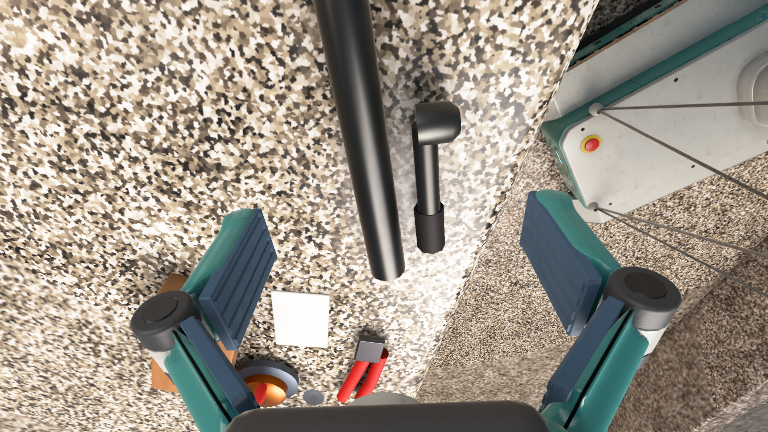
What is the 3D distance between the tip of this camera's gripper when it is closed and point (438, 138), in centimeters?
11.3

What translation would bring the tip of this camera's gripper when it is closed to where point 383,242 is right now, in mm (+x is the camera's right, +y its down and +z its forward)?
(-4, 18, 150)

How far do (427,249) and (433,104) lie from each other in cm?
12.0

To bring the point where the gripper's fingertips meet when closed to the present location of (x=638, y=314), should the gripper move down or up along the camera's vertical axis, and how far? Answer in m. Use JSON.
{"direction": "down", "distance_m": 0.020}

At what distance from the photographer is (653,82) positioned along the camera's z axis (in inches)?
31.31

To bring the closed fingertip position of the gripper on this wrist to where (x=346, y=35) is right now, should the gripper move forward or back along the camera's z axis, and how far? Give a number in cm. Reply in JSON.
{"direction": "forward", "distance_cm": 6.3}

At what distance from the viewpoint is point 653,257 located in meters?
1.38

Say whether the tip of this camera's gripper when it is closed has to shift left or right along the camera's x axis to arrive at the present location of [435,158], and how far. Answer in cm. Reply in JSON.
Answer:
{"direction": "right", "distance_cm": 3.2}

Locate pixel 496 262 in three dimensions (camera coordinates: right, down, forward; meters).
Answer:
(0.440, 0.182, 1.393)

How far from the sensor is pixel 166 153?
10.95 inches

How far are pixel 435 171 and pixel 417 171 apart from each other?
0.01 m

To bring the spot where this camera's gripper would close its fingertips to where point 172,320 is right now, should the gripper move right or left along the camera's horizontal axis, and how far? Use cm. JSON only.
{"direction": "left", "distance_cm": 5.7}

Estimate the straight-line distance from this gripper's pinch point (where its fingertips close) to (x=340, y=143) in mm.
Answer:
154

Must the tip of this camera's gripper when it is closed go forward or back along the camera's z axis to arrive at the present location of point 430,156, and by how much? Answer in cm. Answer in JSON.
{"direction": "forward", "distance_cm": 10.8}

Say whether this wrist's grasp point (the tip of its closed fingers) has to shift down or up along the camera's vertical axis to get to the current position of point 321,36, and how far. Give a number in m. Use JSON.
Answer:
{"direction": "up", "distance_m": 0.108}

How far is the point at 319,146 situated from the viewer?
0.900 feet

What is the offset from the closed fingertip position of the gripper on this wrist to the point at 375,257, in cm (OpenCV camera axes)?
(-1.1, 3.1, 16.1)

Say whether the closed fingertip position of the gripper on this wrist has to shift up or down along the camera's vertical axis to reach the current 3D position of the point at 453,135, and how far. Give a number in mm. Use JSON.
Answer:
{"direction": "up", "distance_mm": 55}

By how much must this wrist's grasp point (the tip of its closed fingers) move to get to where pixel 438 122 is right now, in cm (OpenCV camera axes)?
(3.0, -6.2, 8.8)
